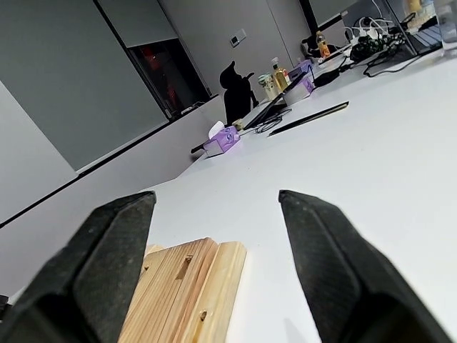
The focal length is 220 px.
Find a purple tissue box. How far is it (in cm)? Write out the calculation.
Position in the image: (226, 138)
Endpoints: (207, 153), (237, 131)
Size in pixels = sqrt((237 - 207)^2 + (153 - 131)^2) = 37 px
Actual size: about 14.0 cm
Depth = focal length * actual size / size in pixels = 220 * 14.0 / 37 = 83.2 cm
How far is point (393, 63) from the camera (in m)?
0.619
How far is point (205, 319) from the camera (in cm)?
19.5
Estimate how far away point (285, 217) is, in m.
0.093
